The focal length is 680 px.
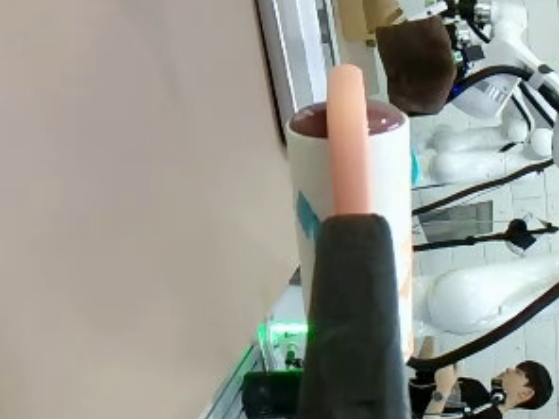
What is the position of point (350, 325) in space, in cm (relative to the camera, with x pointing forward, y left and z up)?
(13.2, -1.4, -2.3)

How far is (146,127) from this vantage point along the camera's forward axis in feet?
1.67

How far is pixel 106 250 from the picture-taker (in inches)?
16.79

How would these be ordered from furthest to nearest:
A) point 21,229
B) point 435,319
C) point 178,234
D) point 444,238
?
point 444,238
point 435,319
point 178,234
point 21,229

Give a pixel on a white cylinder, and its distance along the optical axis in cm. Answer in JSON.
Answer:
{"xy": [348, 167], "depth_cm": 18.7}

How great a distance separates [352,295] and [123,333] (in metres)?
0.32

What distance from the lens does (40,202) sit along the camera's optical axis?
1.194 ft

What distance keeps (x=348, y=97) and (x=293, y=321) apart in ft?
3.26

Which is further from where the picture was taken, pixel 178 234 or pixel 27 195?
pixel 178 234

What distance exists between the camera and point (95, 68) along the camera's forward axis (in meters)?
0.44

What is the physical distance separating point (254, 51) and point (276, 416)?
565mm

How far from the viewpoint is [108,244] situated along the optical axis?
43.1 centimetres

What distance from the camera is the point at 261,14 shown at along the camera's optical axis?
2.885ft

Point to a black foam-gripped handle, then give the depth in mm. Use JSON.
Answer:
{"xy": [355, 384], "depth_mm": 115}

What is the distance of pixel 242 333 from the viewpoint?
0.66 meters

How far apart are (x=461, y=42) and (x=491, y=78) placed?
0.317ft

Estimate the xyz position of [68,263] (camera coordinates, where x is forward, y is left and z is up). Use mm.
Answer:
(382, 122, -29)

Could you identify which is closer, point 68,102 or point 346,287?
point 346,287

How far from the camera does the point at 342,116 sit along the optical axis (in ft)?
0.64
